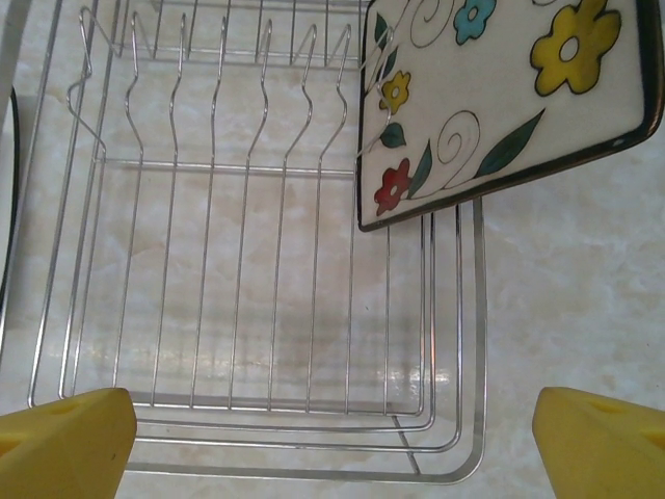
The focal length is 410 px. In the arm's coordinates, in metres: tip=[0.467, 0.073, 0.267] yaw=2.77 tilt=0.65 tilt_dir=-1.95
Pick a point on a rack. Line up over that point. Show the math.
Rack: pixel (303, 345)
Spot straight below the gripper: (330, 356)
Offset right in the picture ≈ -0.022 m
Offset up in the picture ≈ 0.010 m
Picture right, in the arm's axes = (cos(yaw), sin(yaw)) = (cos(2.77), sin(2.77)) = (-0.932, 0.363)
Picture up, in the arm's axes = (-sin(yaw), cos(yaw)) = (-0.363, -0.932)
Move = offset right × picture right + offset up × picture up = -0.022 × (-0.932, 0.363) + 0.010 × (-0.363, -0.932) = (0.017, -0.017) m
Target = tip + move = (0.467, 0.073) + (0.017, -0.017) = (0.484, 0.056) m
Distance to move = √(0.017² + (-0.017)²) = 0.024 m
Lined up already (within 0.02 m)? 0.024 ≥ 0.02, so no
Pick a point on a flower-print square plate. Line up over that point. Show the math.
Flower-print square plate: pixel (490, 96)
Spot straight below the gripper: (330, 356)
Offset right in the picture ≈ 0.092 m
Offset up in the picture ≈ 0.151 m
Picture right, in the arm's axes = (cos(yaw), sin(yaw)) = (cos(2.77), sin(2.77)) = (-0.932, 0.363)
Picture up, in the arm's axes = (-sin(yaw), cos(yaw)) = (-0.363, -0.932)
Move = offset right × picture right + offset up × picture up = 0.092 × (-0.932, 0.363) + 0.151 × (-0.363, -0.932) = (-0.141, -0.107) m
Target = tip + move = (0.467, 0.073) + (-0.141, -0.107) = (0.326, -0.034) m
Distance to move = √((-0.141)² + (-0.107)²) = 0.177 m
Lined up already (within 0.02 m)? 0.177 ≥ 0.02, so no
